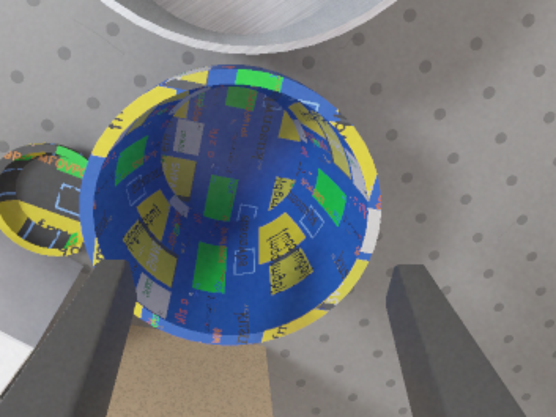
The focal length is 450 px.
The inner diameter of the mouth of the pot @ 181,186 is 9.8 cm.
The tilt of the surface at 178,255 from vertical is 9°.
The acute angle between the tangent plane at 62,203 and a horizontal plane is 0°.
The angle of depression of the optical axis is 66°.
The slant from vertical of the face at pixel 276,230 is 14°.
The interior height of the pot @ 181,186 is 8.2 cm.
